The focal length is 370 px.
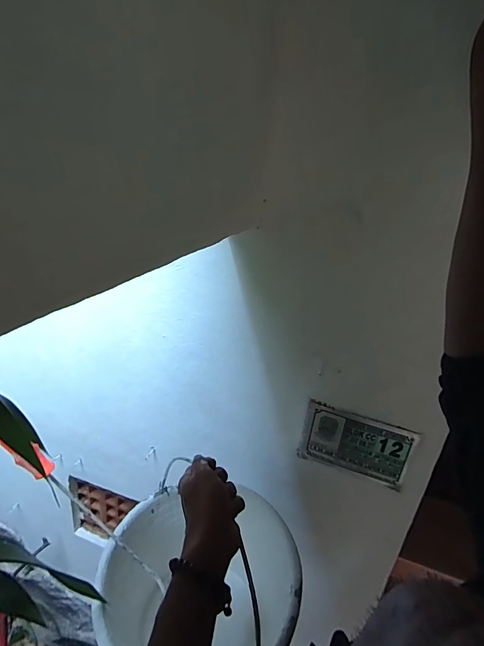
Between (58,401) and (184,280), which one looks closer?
(184,280)

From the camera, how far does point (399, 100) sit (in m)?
0.633

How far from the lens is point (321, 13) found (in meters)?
0.644

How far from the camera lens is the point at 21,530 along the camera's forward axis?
4.912ft

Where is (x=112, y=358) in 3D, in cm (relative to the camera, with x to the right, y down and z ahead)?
(-35.6, 9.8, 101.8)

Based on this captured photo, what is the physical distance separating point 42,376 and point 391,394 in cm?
96.0

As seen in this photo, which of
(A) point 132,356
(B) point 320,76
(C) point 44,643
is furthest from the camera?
(C) point 44,643

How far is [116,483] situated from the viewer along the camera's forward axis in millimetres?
1200

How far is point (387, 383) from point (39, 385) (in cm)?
98.1

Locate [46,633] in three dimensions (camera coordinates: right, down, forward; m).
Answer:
(-0.833, 1.323, 1.575)

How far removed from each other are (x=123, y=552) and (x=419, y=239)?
0.731 metres

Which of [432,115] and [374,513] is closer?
[432,115]

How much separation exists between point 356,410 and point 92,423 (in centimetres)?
79.7

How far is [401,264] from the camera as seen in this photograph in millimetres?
727

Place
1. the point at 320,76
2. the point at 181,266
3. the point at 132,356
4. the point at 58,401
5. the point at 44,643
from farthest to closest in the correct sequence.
the point at 44,643, the point at 58,401, the point at 132,356, the point at 181,266, the point at 320,76

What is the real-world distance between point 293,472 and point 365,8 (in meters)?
0.951

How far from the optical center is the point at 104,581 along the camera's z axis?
0.521 meters

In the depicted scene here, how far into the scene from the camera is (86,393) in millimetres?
1107

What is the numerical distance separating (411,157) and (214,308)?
19.33 inches

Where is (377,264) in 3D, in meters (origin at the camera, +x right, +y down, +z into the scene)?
(0.276, -0.118, 0.753)

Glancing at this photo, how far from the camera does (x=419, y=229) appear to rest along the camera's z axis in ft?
2.248

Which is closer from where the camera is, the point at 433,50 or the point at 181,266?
the point at 433,50

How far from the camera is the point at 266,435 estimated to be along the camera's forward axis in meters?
0.922
